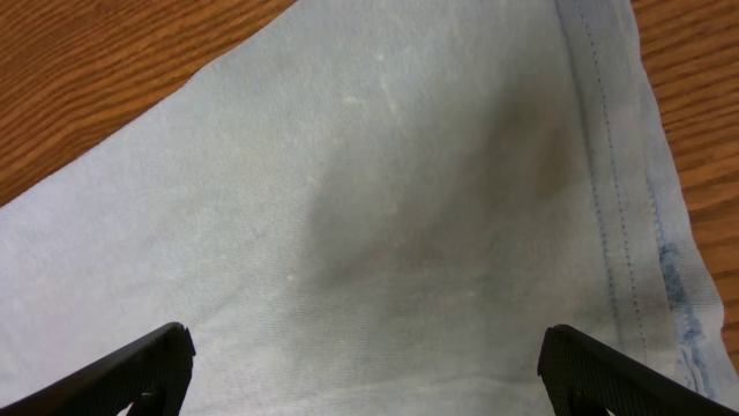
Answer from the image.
Going 11 centimeters along the direction the fingers point: short of the grey garment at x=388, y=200 still?

no

vertical distance from gripper axis to the grey garment (gripper frame), in cm? Tell me briefly.

Approximately 1.3 centimeters up.

Give me the side offset to the grey garment, measured from the fingertips. (Unit: cm) Tell me briefly.

0.8 centimeters to the right or so.

